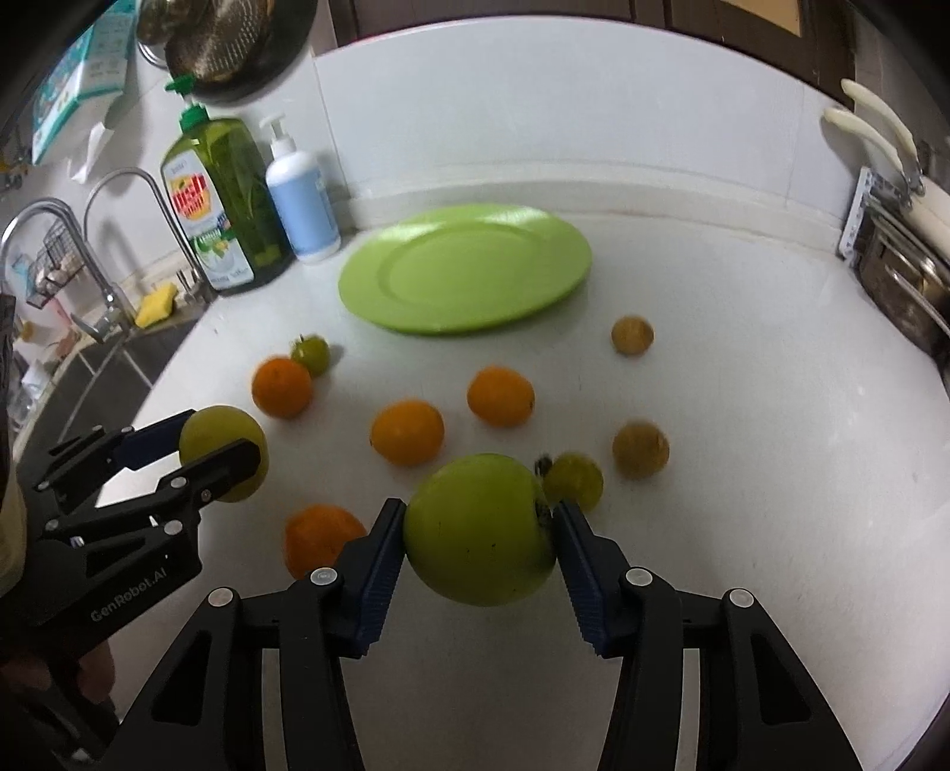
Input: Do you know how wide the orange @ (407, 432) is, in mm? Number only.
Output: 38
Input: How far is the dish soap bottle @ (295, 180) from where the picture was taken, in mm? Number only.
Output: 290
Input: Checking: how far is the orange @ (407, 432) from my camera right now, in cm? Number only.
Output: 17.7
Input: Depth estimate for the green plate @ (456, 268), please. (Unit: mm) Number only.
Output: 308
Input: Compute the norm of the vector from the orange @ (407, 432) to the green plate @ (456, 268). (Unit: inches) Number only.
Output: 7.4
